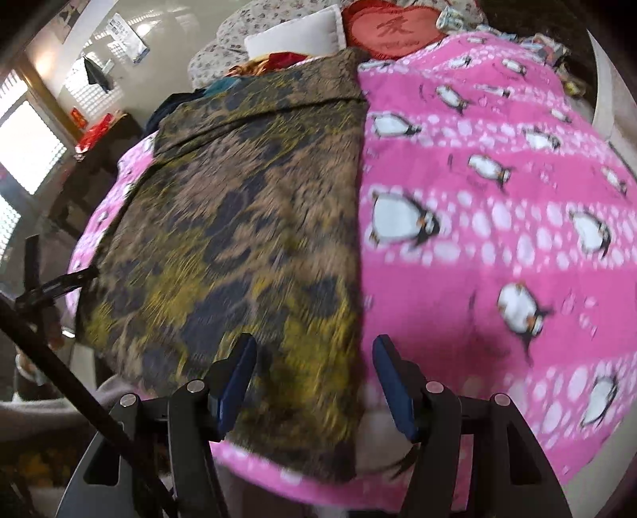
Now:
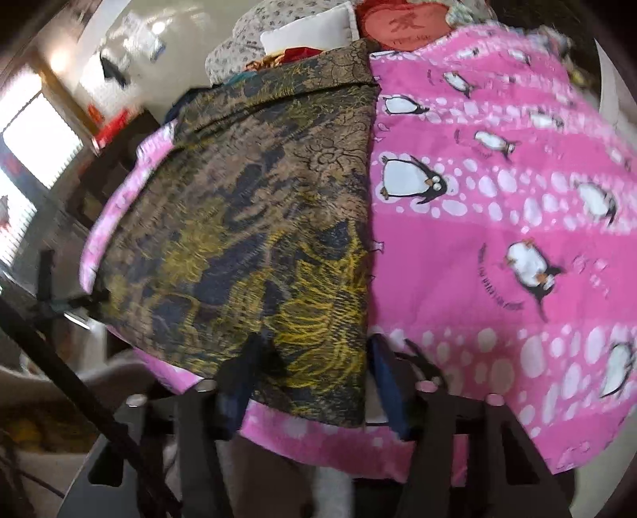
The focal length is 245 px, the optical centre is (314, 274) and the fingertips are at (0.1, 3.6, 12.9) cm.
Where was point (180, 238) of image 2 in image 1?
[161, 272]
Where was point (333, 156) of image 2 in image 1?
[319, 192]
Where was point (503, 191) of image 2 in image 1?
[497, 228]
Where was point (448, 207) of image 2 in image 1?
[441, 250]
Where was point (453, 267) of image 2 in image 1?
[443, 317]
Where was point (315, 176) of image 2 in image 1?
[300, 216]
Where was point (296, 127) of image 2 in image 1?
[279, 148]
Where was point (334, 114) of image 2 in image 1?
[319, 136]
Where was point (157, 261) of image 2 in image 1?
[140, 293]
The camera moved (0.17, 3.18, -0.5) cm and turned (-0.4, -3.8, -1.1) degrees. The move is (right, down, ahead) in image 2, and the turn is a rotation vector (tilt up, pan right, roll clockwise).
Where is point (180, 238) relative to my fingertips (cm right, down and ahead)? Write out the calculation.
Same point in image 1: (161, 272)
Lens distortion: too large to triangulate
Depth ≈ 23.4 cm
Right of the camera ≈ -14.5 cm
Down from the camera ≈ -3.9 cm
From the fingertips = (right, down, depth) - fingertips = (-14.5, -3.9, 23.4) - (0.1, 3.6, 12.9) = (-14.6, -7.5, 10.5) cm
Would closing now pinch that exact spot? no
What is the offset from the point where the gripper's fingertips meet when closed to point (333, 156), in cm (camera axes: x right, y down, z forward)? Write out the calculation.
Same point in image 1: (319, 192)
Lens distortion: too large to triangulate
Depth ≈ 17.7 cm
Right of the camera ≈ 1.5 cm
Down from the camera ≈ -9.3 cm
From the fingertips = (right, down, depth) - fingertips = (1.5, -9.3, 17.7) - (0.1, 3.6, 12.9) = (1.4, -12.9, 4.8) cm
Would closing now pinch that exact spot? no
